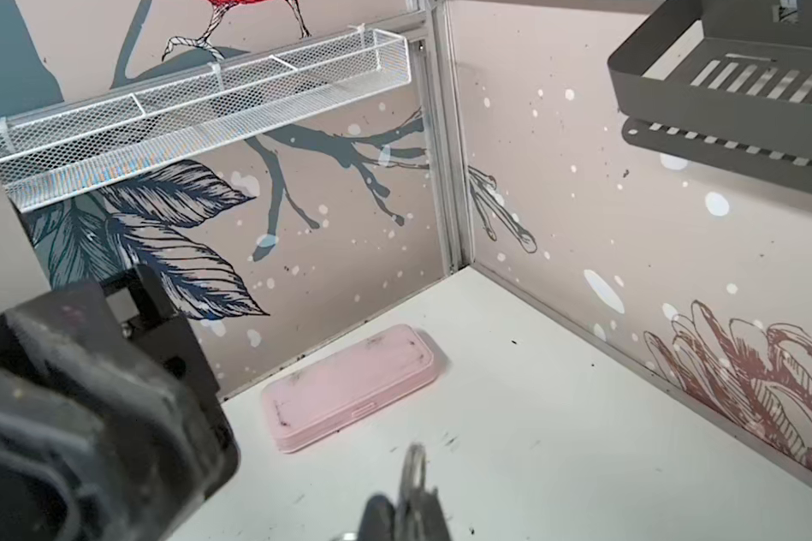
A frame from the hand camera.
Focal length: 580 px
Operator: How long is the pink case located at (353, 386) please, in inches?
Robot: 8.4 in
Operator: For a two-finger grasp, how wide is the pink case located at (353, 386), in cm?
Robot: 8.8 cm
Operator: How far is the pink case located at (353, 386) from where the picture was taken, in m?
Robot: 0.676 m
